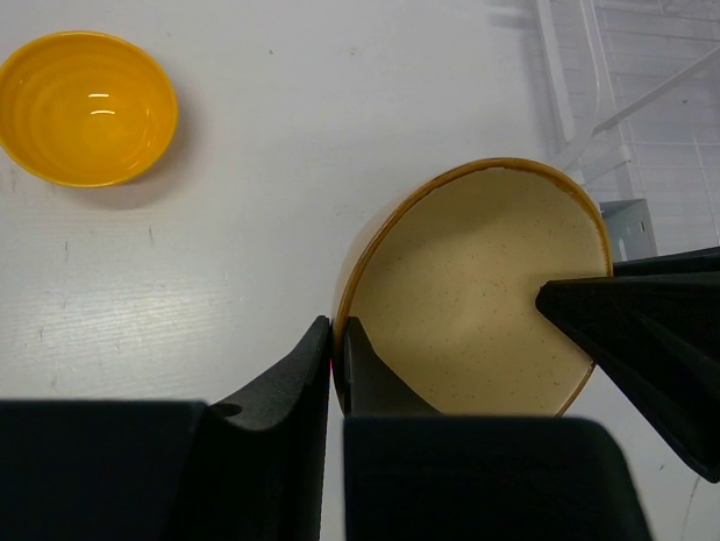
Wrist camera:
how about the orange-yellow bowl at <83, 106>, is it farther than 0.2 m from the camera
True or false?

true

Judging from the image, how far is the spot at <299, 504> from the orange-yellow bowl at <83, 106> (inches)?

15.8 in

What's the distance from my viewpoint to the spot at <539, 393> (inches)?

7.2 in

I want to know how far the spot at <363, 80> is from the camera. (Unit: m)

0.450 m

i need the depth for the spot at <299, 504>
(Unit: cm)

6.4 cm

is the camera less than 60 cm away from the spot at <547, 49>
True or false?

true

